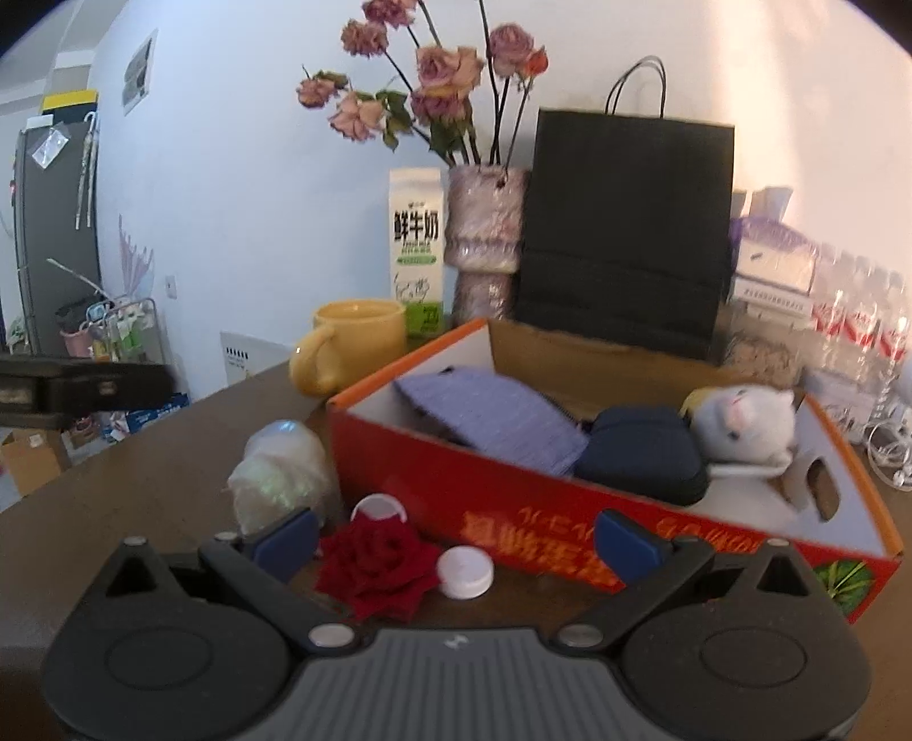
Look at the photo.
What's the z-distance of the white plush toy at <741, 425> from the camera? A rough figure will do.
22 centimeters.
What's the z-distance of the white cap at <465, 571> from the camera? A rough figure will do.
21 centimeters.
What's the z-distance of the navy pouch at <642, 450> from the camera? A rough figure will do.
21 centimeters.
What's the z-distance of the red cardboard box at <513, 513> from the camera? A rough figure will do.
20 centimeters.
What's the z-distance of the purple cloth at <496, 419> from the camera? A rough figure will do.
27 centimeters.
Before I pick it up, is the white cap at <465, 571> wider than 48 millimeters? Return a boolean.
False
